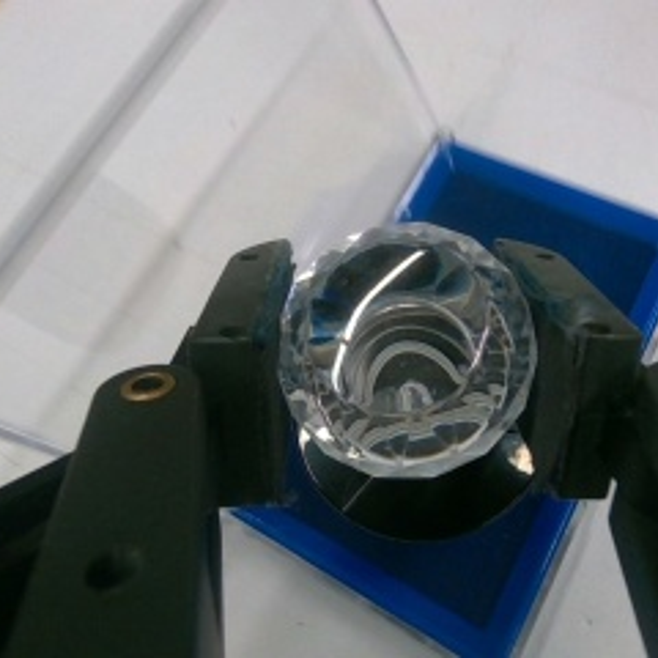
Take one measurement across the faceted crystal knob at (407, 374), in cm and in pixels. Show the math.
Actual size ~ 4.2 cm
Edges: (407, 226), (407, 475)
Apparent size = 475 - 226 = 249 px
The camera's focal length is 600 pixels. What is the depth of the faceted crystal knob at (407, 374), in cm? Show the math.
Distance from the camera = focal length * actual size / apparent size = 600 * 4.2 / 249 = 10.1 cm
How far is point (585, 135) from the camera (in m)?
0.20
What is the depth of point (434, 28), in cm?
22.7
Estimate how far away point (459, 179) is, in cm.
18.7
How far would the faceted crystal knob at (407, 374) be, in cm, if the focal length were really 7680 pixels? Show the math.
Distance from the camera = focal length * actual size / apparent size = 7680 * 4.2 / 249 = 129.5 cm
